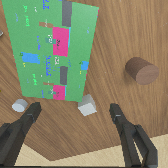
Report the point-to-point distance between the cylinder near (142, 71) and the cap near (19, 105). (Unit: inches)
15.2 inches.
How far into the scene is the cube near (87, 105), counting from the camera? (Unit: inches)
11.9 inches.
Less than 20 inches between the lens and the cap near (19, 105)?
Yes.
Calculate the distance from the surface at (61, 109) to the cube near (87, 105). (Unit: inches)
5.0 inches.
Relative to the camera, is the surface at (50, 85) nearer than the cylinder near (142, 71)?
No.
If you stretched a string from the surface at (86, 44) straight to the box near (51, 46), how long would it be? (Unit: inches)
3.0 inches.
